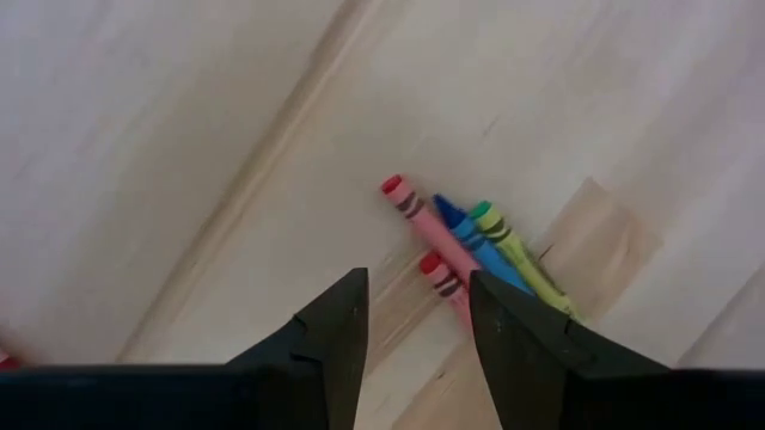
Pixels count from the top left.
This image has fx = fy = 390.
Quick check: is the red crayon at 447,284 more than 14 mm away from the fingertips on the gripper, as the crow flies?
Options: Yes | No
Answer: Yes
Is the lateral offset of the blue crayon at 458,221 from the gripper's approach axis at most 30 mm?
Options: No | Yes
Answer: Yes
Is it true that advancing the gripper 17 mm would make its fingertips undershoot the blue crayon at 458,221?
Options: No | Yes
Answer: Yes
